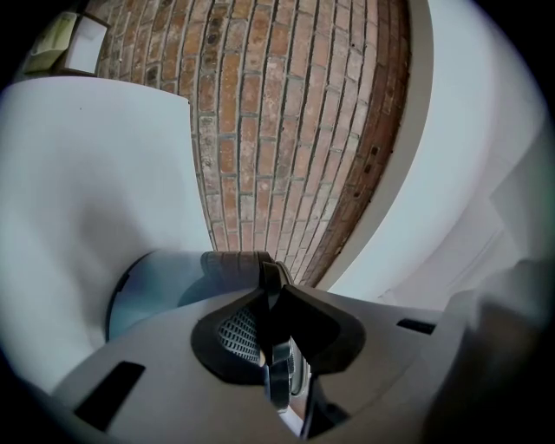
[request] How far is the spot at x=302, y=164 from me, looking through this camera (meters)?
[reply] 0.410 m or so.
[request] How far is the spot at x=310, y=303 from me, looking through this camera (meters)?
[reply] 0.073 m or so.
[request] How far is the spot at x=298, y=213 from me, looking through this camera (meters)?
[reply] 0.529 m or so.
[request] How far is the spot at x=353, y=239 from me, looking through this camera (meters)?
[reply] 0.600 m or so.
[request] How far is the spot at x=303, y=133 from me, looking through this camera (meters)?
[reply] 0.352 m or so.
[request] How far is the spot at x=342, y=123 from me, looking through this camera (meters)?
[reply] 0.338 m or so.
[request] I'd like the distance from the camera to the spot at x=274, y=114. [meters]
[reply] Maybe 0.308 m.
[request] Determine the distance from the spot at x=310, y=303 to the spot at x=302, y=164. [meters]
[reply] roughly 0.419 m
